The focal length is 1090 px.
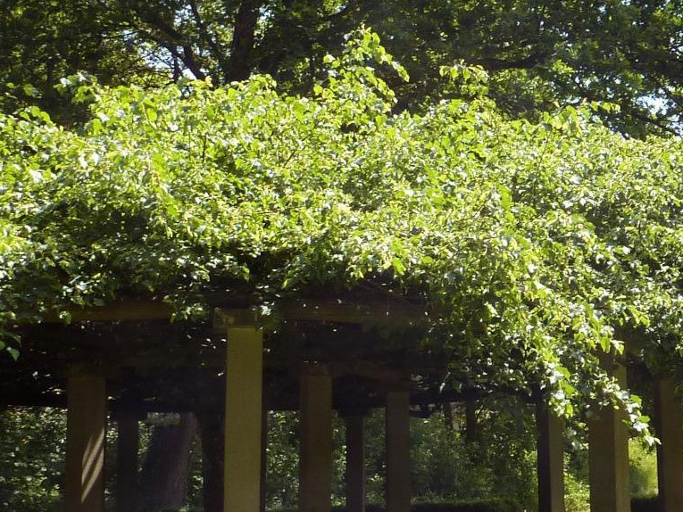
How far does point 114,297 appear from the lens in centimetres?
698

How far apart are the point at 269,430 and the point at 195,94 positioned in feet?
40.4

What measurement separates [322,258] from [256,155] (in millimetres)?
1622

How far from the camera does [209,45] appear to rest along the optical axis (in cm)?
1455

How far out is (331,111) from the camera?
861 centimetres

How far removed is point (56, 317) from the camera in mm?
7098

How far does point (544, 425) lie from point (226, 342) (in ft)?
14.1

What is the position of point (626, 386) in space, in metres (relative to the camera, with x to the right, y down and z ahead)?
(2.20, 1.00, 8.17)

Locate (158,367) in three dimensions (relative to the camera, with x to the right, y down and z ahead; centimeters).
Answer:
(-159, 100, 993)

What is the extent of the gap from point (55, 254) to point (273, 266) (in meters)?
1.25

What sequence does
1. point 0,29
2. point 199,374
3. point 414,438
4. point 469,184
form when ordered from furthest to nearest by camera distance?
point 414,438 > point 0,29 > point 199,374 > point 469,184

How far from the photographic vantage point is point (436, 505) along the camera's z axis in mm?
17170

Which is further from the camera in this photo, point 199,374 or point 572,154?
point 199,374

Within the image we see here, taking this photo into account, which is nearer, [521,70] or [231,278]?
[231,278]

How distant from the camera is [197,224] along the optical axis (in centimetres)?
664

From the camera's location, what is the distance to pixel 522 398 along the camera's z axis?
10260 millimetres

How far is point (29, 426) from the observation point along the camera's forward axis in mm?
18791

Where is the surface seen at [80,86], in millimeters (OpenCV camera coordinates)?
(-2343, -1538, 10704)

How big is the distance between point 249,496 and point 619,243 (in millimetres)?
3380

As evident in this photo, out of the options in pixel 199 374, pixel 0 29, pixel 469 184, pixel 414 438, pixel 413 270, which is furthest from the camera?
pixel 414 438

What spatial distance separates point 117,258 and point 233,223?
2.37ft

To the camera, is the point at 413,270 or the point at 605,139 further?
the point at 605,139

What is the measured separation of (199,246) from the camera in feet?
22.2
